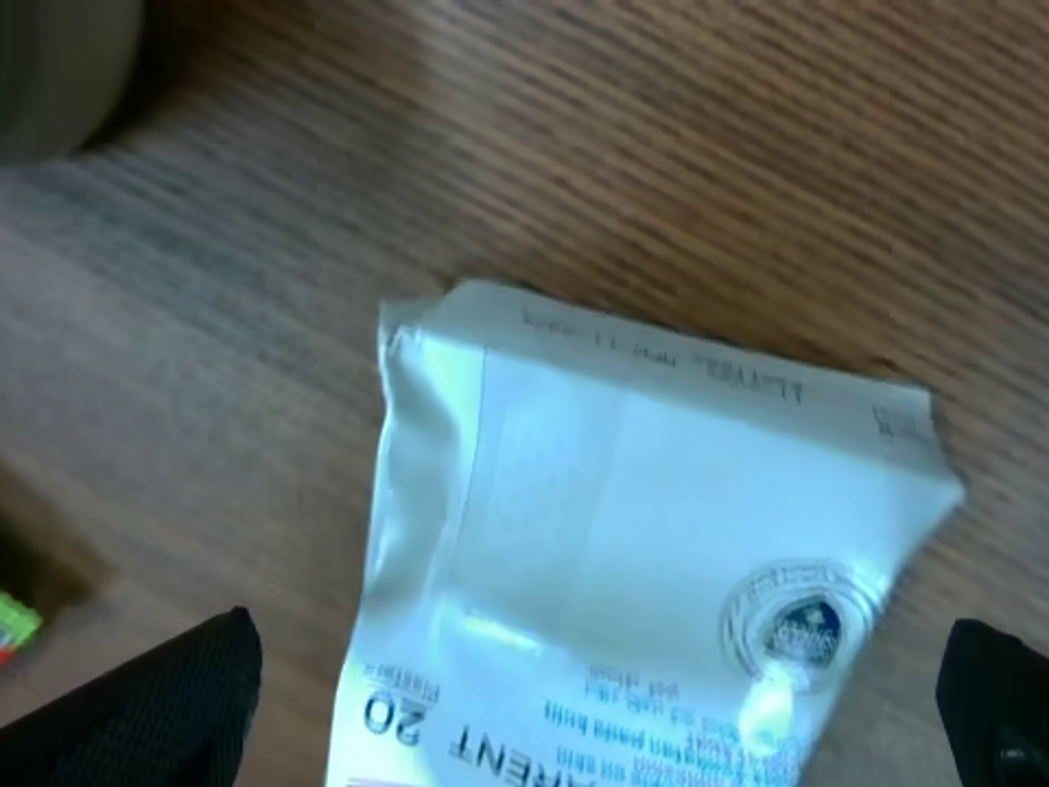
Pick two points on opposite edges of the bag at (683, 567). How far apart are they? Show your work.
True span ≈ 7.6 cm
Opposite edges: (372, 529), (886, 593)
Span in the image = sqrt((886 - 372)^2 + (593 - 529)^2) = 518 px
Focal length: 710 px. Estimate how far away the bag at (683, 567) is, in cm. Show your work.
Depth = focal length * true span / span in the image = 710 * 7.6 / 518 = 10.4 cm
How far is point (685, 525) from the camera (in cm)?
9.8
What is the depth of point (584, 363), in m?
0.097
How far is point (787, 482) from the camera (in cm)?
9.5
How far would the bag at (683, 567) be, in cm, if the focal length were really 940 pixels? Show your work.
Depth = focal length * true span / span in the image = 940 * 7.6 / 518 = 13.8 cm
